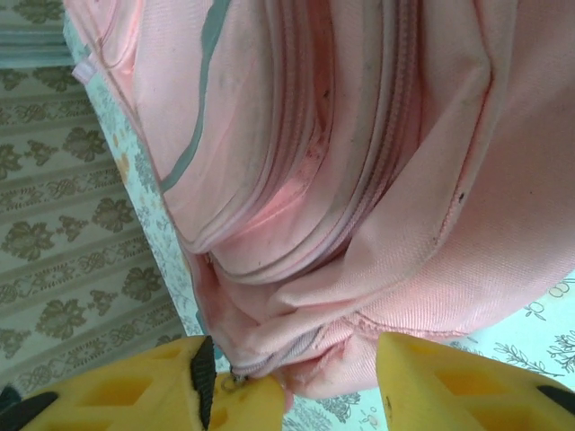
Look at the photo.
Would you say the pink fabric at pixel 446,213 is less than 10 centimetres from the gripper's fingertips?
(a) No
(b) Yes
b
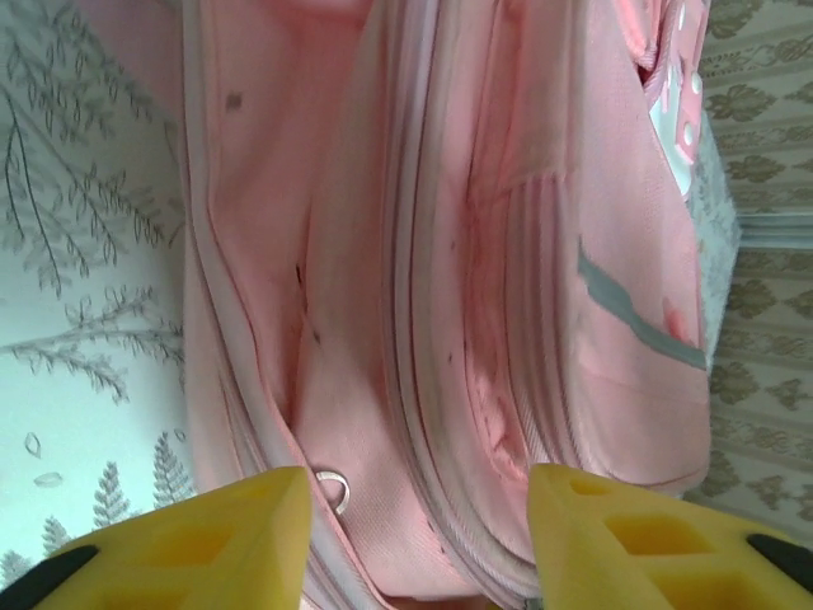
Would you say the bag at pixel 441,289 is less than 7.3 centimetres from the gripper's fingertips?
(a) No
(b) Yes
b
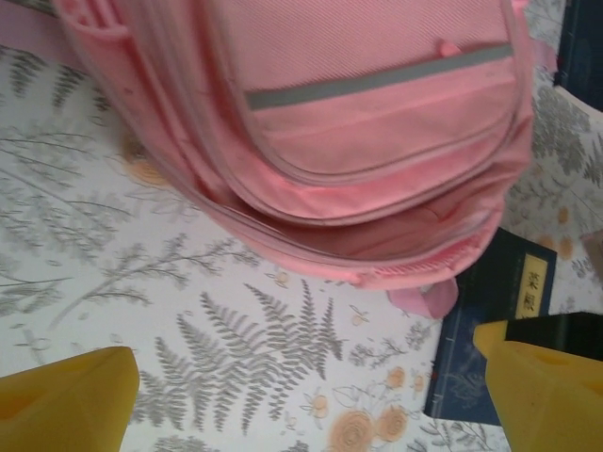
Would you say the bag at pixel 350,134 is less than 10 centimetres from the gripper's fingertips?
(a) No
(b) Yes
a
